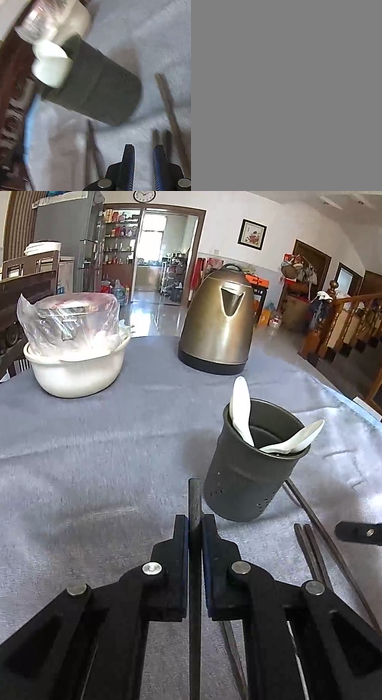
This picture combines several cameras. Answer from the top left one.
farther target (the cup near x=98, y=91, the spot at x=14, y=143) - The spot at x=14, y=143.
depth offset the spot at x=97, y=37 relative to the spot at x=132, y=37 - 10.9 centimetres.
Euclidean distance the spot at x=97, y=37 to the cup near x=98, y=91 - 23.8 centimetres.
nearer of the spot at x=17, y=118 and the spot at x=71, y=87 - The spot at x=71, y=87.
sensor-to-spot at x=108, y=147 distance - 21.8 centimetres.
